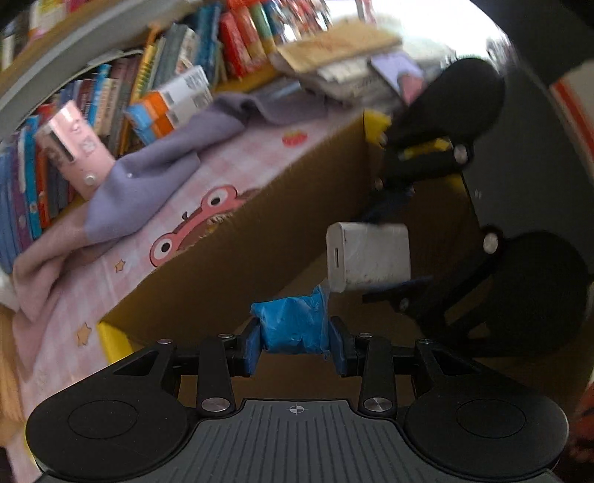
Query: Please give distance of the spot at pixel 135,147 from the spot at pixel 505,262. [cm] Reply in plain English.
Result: Roughly 53.4cm in a straight line.
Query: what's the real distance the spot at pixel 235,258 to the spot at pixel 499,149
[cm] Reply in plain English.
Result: 16.8cm
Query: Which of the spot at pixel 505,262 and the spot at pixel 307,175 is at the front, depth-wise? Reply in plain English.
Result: The spot at pixel 505,262 is closer.
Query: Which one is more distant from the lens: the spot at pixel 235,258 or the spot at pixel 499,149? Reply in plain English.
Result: The spot at pixel 235,258 is further.
